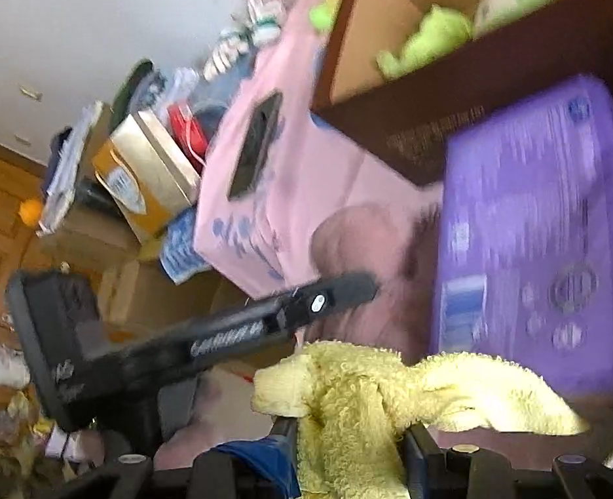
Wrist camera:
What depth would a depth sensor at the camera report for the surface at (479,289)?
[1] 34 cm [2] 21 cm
[2]
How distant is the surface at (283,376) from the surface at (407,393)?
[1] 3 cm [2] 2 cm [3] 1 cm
[1]
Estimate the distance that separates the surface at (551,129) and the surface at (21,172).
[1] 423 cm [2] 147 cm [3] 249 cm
[3]
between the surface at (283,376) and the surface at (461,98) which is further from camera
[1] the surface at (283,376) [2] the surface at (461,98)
[2]
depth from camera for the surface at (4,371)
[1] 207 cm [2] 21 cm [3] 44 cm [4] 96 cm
[1]
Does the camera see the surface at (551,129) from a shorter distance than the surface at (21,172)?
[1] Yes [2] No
[1]
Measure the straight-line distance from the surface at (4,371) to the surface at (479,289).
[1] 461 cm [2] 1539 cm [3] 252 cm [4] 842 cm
[3]
